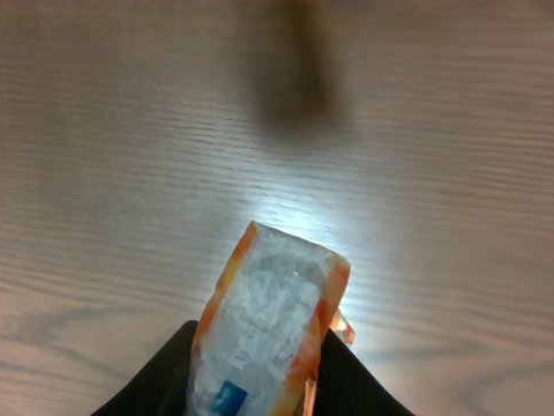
What is the distance between the spot at (192, 396) and the spot at (300, 168), measured point to point? In inches, please.

6 inches

please estimate depth for the spot at (300, 168)
In inches, please.

8 inches

Depth reading at the spot at (192, 396)? In inches, please.

3 inches

Along the viewing direction, how far away is the spot at (495, 87)? In inches, please.

7 inches

Tell me the depth offset from the spot at (456, 62) to the spot at (89, 368). In inches, please.

4 inches

